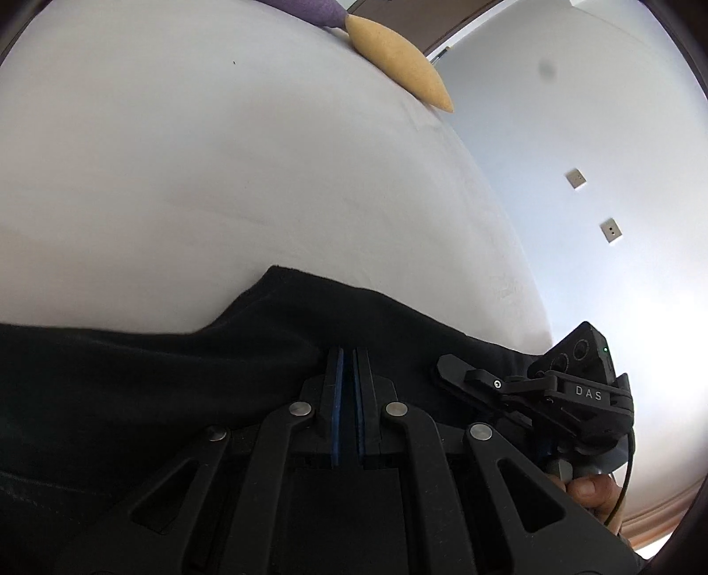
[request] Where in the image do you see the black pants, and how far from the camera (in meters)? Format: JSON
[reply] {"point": [133, 376], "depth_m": 0.07}
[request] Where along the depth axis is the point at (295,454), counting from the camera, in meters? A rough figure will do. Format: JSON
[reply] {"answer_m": 0.07}
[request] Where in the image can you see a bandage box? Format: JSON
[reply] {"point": null}
